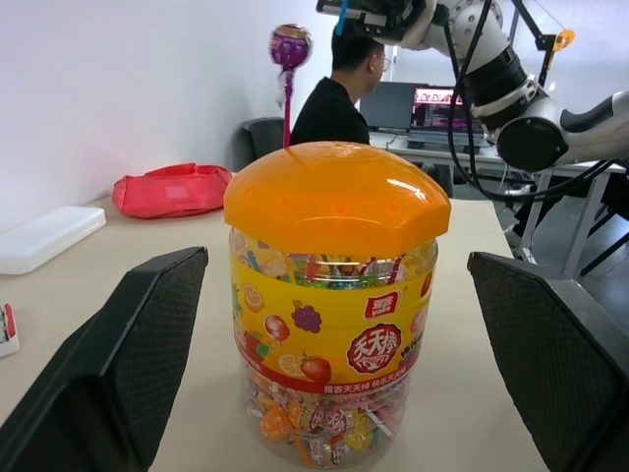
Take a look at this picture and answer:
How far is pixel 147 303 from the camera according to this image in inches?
2.64

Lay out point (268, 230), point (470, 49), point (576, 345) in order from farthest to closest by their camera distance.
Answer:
1. point (470, 49)
2. point (268, 230)
3. point (576, 345)

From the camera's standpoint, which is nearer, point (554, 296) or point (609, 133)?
point (554, 296)

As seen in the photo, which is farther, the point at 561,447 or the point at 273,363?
the point at 273,363

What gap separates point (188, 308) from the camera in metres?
0.087

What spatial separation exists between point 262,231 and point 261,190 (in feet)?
0.077

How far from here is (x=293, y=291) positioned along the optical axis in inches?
7.96

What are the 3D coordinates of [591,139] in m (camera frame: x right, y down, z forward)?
(0.273, -0.097, 0.374)

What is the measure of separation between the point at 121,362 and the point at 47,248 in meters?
0.608

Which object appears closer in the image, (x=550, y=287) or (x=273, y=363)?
(x=550, y=287)

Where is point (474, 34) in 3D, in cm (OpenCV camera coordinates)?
(15.0, -18.9, 35.6)

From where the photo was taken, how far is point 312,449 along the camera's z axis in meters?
0.254

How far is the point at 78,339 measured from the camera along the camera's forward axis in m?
0.061

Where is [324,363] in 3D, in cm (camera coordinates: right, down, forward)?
(0.7, 7.1, 21.8)

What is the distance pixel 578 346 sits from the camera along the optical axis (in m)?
0.062

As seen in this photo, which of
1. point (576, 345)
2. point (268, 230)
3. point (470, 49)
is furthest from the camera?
point (470, 49)

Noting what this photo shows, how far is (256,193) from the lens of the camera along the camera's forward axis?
0.680 ft

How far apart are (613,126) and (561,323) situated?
400 millimetres

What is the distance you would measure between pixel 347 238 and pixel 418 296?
0.064 metres

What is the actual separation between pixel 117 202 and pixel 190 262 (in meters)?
0.742

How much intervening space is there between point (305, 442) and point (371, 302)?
0.118 m

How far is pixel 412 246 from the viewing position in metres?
0.199

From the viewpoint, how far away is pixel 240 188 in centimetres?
21.8
